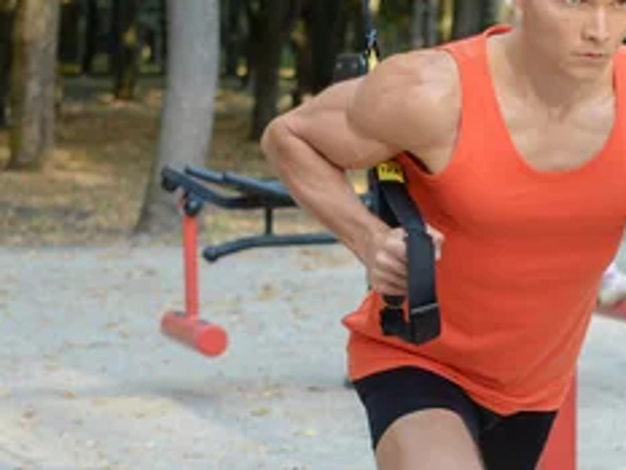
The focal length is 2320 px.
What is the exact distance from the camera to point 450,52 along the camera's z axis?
4192 millimetres

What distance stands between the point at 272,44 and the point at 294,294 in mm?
12900

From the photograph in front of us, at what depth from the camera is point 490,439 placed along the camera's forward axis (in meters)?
4.34

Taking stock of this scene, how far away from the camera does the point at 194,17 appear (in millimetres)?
16663

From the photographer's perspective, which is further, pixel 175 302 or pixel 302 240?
pixel 175 302

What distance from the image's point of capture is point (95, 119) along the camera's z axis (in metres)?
33.6

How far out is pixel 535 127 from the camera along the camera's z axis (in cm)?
410

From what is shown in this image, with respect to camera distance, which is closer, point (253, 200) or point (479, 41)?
point (479, 41)

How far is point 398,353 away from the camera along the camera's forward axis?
424 centimetres

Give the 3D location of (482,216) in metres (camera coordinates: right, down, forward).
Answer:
(0.30, -0.03, 4.06)

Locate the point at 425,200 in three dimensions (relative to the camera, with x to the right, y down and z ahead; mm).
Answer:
(201, -63, 4155)

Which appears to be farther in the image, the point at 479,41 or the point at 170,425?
the point at 170,425

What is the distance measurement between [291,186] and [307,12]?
24083mm

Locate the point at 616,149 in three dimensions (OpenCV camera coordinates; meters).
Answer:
(0.54, -0.15, 4.11)

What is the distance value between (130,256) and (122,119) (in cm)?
1871

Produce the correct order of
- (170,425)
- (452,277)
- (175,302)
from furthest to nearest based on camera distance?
(175,302) → (170,425) → (452,277)

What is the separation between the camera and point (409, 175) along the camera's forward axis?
416 centimetres

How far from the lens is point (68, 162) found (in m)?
24.3

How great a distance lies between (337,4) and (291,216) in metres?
10.7

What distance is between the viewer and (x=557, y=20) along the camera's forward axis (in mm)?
3999

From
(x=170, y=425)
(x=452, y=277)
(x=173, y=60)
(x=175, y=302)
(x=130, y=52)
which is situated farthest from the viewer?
(x=130, y=52)

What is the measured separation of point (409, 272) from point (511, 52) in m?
0.61

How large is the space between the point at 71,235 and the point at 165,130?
1106 mm
